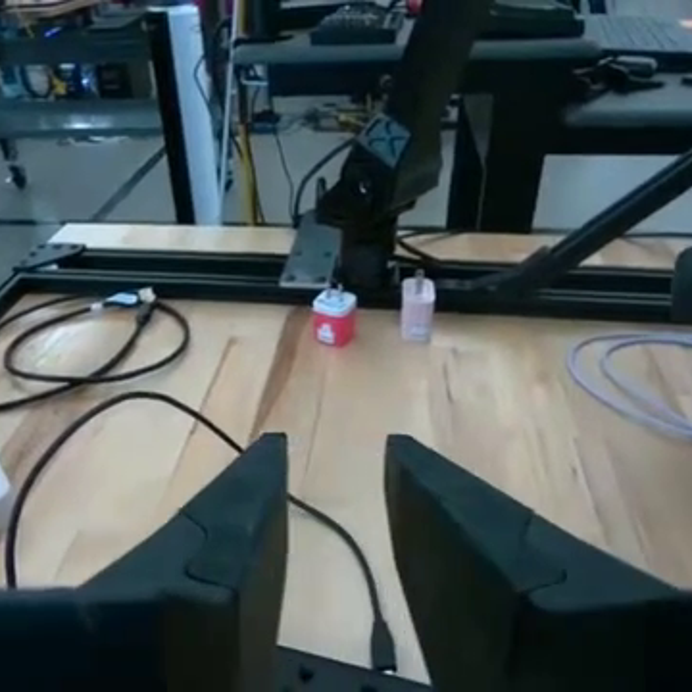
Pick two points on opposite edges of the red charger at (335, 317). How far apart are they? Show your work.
True span ≈ 5.1 cm
Opposite edges: (335, 289), (335, 345)
Span in the image = 345 − 289 = 56 px
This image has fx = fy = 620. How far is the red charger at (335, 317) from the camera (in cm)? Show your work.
Distance = focal length × true span ÷ span in the image = 620 × 5.1 ÷ 56 = 56.5 cm
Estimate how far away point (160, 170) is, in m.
3.512
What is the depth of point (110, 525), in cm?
41.2
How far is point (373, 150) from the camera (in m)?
0.526
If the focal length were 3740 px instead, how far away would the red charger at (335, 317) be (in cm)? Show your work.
Distance = focal length × true span ÷ span in the image = 3740 × 5.1 ÷ 56 = 340.6 cm
